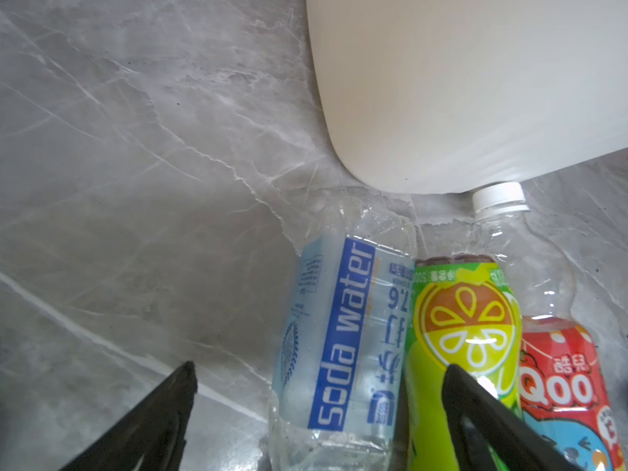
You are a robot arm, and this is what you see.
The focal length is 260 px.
Question: How far must the end effector travel sideways and vertically to aim directly at the soda bottle at [561, 383], in centimeters? Use a full sentence.
Answer: 13.3 centimeters to the right and 4.6 centimeters down should do it.

Question: How far forward must the end effector still travel before its fingertips draw even with the soda bottle at [561, 383], in centimeters? Tell me briefly.
Answer: 3.1 centimeters forward.

